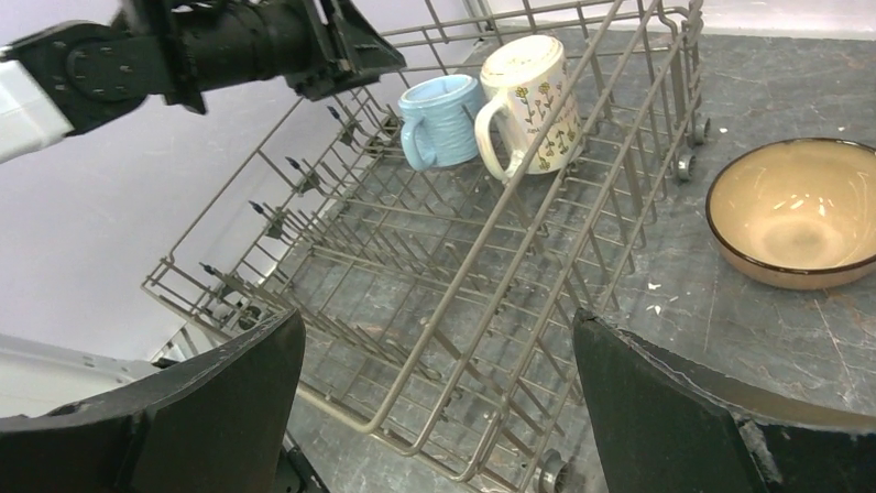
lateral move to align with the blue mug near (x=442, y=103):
0.2 cm right.
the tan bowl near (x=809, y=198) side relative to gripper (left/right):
Right.
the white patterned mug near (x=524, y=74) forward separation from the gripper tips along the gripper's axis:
34.5 cm.
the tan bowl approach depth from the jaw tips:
21.1 cm.
